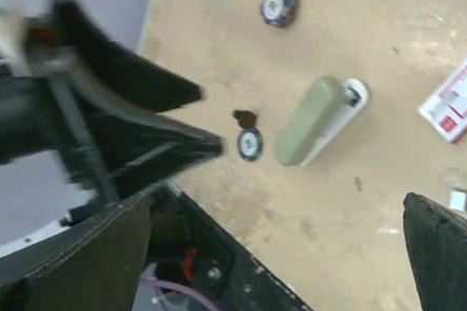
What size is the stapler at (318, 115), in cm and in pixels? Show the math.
Physical span ≈ 10.5 cm
Edge pixels: (277, 159), (354, 79)
Apparent span = √((354 − 277)² + (159 − 79)²) = 111 px
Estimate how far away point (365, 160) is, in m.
0.42
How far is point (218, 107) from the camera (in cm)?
56.8
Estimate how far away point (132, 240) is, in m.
0.13
